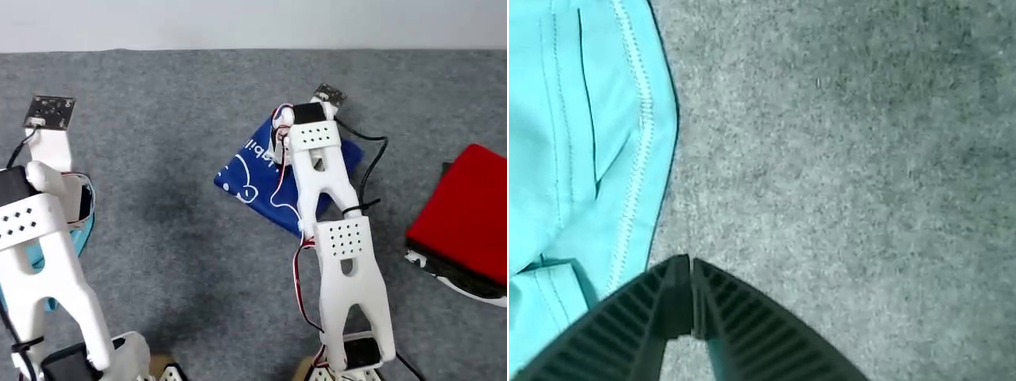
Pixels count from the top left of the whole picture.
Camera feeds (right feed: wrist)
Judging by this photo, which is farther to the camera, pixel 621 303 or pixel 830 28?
pixel 830 28

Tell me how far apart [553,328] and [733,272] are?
3.09 inches

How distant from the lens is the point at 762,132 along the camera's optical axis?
8.50 inches

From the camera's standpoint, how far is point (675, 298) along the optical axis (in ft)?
0.398

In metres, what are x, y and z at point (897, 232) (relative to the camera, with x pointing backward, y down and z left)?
(-0.233, 0.018, -0.058)

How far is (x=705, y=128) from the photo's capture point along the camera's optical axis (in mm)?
213

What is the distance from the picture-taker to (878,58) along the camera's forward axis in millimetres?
210

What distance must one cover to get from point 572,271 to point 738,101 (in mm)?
97

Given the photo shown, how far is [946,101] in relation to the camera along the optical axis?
0.217 metres

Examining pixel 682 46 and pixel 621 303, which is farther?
pixel 682 46

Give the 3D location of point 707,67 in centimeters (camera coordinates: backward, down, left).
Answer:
(-20.6, -4.9, 2.2)

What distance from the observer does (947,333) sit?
25.1 cm

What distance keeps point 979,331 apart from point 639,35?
0.651 feet

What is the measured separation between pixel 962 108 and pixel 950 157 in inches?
0.81

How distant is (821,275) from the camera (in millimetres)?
237

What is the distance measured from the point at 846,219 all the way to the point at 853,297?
0.124 ft

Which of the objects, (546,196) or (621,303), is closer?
(621,303)

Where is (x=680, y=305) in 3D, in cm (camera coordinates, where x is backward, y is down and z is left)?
(-12.3, 2.7, 1.9)

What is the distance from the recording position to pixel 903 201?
229 millimetres

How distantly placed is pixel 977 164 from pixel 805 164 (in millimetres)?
70

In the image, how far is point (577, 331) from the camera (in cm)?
10.1
